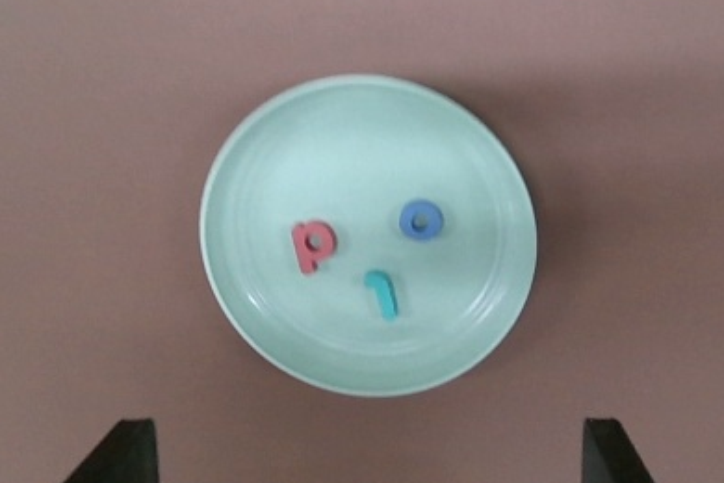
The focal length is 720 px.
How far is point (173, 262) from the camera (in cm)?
45.6
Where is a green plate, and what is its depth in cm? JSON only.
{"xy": [340, 153], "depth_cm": 42.8}
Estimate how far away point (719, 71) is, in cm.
40.6
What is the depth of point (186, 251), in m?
0.45
